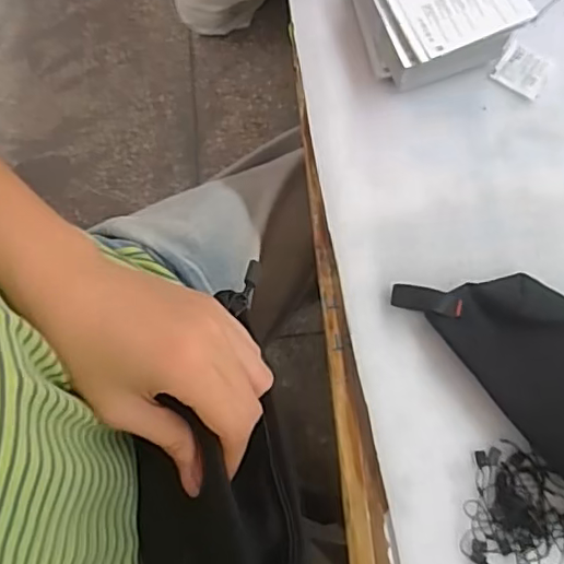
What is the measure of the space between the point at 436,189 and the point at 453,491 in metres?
0.222

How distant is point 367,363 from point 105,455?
20.4 centimetres

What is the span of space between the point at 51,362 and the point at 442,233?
299 mm

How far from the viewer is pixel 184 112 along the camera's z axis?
1380mm

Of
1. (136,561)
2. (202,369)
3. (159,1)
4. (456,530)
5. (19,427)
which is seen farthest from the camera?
(159,1)

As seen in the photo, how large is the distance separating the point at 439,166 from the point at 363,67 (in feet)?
0.350

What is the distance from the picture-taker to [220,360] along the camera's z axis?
0.298m

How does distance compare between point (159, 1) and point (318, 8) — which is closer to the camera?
point (318, 8)

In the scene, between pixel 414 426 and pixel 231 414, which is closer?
pixel 231 414

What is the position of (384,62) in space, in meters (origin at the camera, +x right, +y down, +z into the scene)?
(0.086, -0.181, 0.501)

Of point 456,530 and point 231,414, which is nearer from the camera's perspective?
point 231,414

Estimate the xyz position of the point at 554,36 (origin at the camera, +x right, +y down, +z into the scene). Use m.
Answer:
(0.231, -0.207, 0.498)

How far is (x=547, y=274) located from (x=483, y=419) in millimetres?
120

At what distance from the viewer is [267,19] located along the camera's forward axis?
4.533 feet

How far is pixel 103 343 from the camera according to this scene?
0.959 ft

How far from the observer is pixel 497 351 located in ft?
1.443

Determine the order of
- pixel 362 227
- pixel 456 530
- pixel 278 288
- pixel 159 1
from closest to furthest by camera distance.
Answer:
pixel 456 530
pixel 362 227
pixel 278 288
pixel 159 1

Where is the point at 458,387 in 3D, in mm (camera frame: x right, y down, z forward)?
(130, 76, 451)

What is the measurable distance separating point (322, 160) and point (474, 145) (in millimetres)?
123

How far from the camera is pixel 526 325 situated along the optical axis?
0.435m

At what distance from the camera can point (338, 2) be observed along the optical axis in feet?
1.736

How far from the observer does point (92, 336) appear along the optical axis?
0.293 m

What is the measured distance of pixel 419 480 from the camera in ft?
1.453
